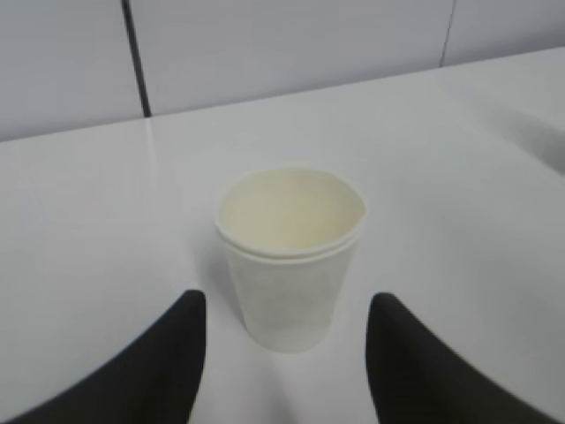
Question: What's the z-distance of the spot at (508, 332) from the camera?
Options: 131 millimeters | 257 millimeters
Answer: 257 millimeters

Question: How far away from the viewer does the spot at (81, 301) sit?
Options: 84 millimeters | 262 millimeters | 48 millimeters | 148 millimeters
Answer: 262 millimeters

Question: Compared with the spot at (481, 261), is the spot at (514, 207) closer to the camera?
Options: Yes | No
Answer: No

